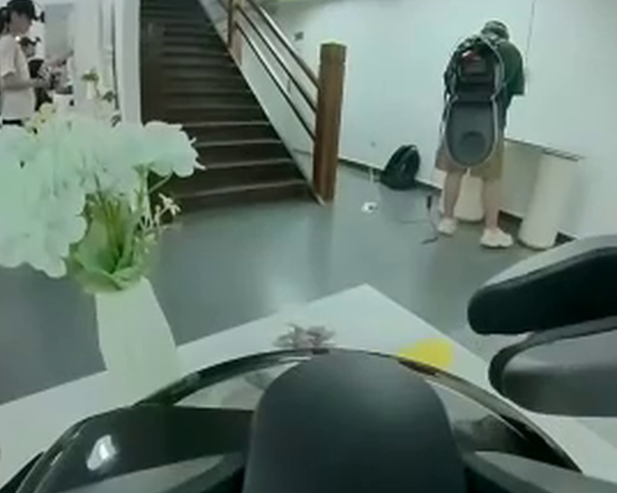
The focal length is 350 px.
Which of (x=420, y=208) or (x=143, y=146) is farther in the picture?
(x=420, y=208)

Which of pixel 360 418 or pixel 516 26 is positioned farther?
pixel 516 26

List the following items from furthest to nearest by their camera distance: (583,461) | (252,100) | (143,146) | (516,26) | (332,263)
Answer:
(252,100) > (516,26) > (332,263) > (583,461) > (143,146)

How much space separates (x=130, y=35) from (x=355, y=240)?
189.0 cm

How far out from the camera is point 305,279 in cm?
182.5

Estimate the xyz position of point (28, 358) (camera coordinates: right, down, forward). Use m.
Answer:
(-1.233, 0.450, 1.278)

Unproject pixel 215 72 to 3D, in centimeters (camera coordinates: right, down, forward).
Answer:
(-105.4, -193.9, 371.0)

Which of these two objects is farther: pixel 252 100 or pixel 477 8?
pixel 252 100

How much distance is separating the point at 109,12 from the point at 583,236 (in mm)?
3829

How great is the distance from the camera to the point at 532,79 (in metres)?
2.44

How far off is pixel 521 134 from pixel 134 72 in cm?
292.9

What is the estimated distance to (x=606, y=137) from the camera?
2044 millimetres

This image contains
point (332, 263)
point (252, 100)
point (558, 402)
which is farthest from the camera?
point (252, 100)

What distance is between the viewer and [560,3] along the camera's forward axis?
2.09 metres

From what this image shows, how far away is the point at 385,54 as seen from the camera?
12.094 ft

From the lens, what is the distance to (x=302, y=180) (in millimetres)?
3115

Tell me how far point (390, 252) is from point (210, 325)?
1192 millimetres

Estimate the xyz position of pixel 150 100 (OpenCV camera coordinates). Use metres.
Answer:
(-0.990, -0.921, 2.064)

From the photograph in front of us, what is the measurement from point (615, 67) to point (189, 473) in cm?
322.1

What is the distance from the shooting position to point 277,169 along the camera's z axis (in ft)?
10.24

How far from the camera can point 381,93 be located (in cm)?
386.4

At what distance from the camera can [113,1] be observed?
1879mm

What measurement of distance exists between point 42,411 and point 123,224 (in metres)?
0.36
